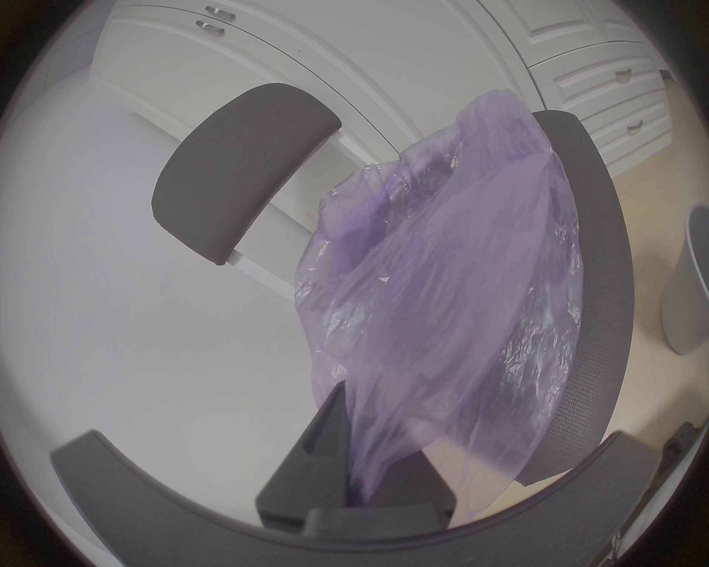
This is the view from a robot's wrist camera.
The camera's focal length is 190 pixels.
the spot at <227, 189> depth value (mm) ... 252
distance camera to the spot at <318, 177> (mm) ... 505
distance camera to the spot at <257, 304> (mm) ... 666
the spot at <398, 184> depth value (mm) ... 212
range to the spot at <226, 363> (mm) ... 516
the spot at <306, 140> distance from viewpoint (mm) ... 302
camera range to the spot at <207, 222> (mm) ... 245
